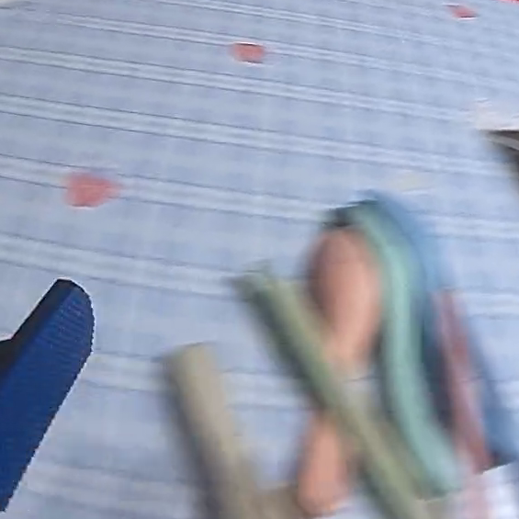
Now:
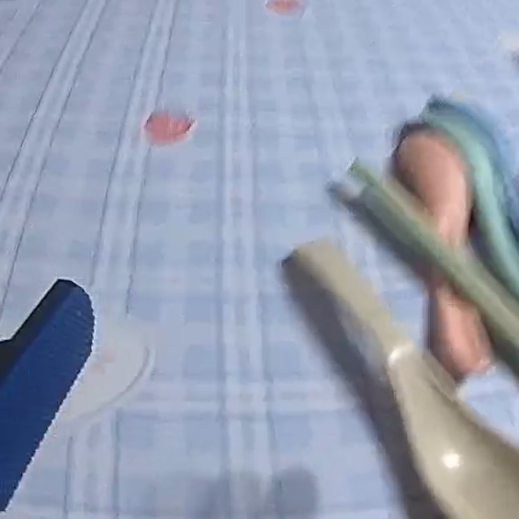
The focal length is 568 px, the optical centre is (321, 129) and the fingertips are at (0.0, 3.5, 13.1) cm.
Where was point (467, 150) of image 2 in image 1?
[385, 257]
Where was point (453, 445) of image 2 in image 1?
out of view
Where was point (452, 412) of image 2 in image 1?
out of view
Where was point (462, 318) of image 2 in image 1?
[335, 444]
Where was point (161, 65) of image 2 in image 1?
[103, 113]
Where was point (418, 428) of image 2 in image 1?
out of view
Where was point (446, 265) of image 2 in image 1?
[329, 387]
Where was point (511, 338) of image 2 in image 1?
[381, 473]
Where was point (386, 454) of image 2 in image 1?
out of view
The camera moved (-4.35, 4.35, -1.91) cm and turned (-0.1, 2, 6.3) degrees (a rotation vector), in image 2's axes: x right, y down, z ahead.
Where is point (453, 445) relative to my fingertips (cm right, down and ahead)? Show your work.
Match in image 1: out of view, so can't triangulate
Depth by eye ≈ 16.5 cm
Right of the camera ≈ 4.4 cm
Down from the camera ≈ 10.6 cm
Offset = (right, down, depth) − fingertips = (4.4, 10.6, 16.5) − (0.0, 3.5, 13.1) = (4.4, 7.1, 3.4) cm
Is that point where the fingertips would close? no
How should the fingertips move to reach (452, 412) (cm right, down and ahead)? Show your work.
Match in image 1: out of view, so can't triangulate
Depth by eye ≈ 17.0 cm
Right of the camera ≈ 4.4 cm
Down from the camera ≈ 9.5 cm
Offset = (right, down, depth) − fingertips = (4.4, 9.5, 17.0) − (0.0, 3.5, 13.1) = (4.4, 6.0, 3.9) cm
Is that point where the fingertips would close? no
